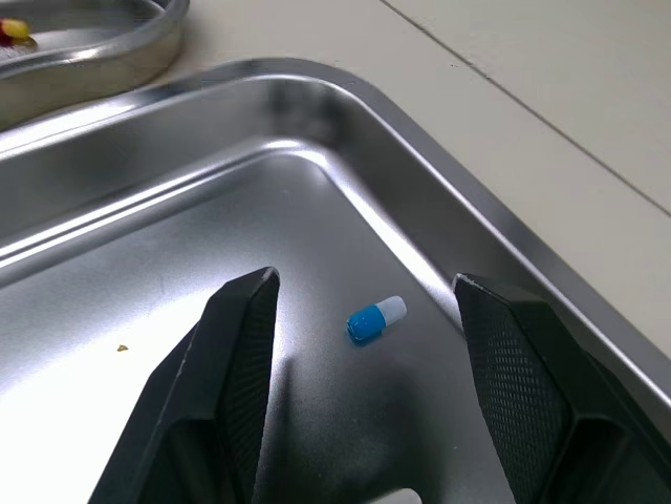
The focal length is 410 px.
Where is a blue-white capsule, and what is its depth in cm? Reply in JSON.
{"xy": [376, 318], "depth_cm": 12.7}
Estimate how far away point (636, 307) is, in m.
0.139
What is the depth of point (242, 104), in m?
0.154
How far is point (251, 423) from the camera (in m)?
0.072
